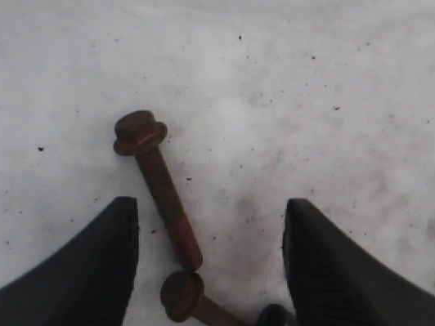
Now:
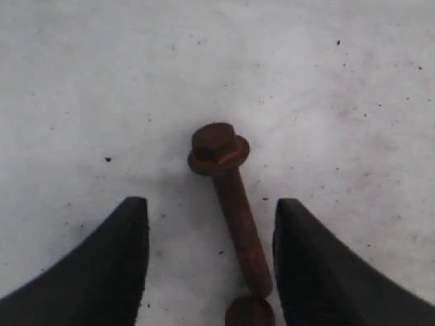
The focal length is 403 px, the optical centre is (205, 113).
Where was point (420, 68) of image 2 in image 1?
[314, 57]
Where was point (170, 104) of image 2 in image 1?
[94, 96]
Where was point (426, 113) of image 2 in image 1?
[324, 96]
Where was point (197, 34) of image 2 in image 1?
[114, 33]
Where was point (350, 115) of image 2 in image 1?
[258, 101]
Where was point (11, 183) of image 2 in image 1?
out of view
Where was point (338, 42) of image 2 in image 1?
[239, 37]
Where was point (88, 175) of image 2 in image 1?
[22, 163]
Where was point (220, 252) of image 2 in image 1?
[152, 231]
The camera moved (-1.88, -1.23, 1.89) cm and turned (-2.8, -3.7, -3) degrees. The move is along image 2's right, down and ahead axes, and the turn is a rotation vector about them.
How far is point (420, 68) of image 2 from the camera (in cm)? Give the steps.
In image 1: (314, 57)
Lens distortion: small
With the camera's turn undone = (314, 57) rotated by (2.8, 3.7, 3) degrees = (347, 42)
Disparity in x = 347 - 420 = -73 px
Pixels from centre = 347 - 205 = 142 px
Depth = (focal length · move right - pixels from centre · move ahead) / disparity = (403 · (-1.88) - 142 · 1.89) / (-73) = (-757.64 - 268.38) / (-73) = -1026.02 / (-73) = 14.1 cm
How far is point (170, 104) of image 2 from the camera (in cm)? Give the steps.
In image 1: (94, 96)
Lens distortion: small
With the camera's turn undone = (94, 96) rotated by (2.8, 3.7, 3) degrees = (123, 72)
Disparity in x = 123 - 170 = -47 px
Pixels from centre = 123 - 205 = -82 px
Depth = (focal length · move right - pixels from centre · move ahead) / disparity = (403 · (-1.88) - (-82) · 1.89) / (-47) = (-757.64 - (-154.98)) / (-47) = -602.66 / (-47) = 12.8 cm
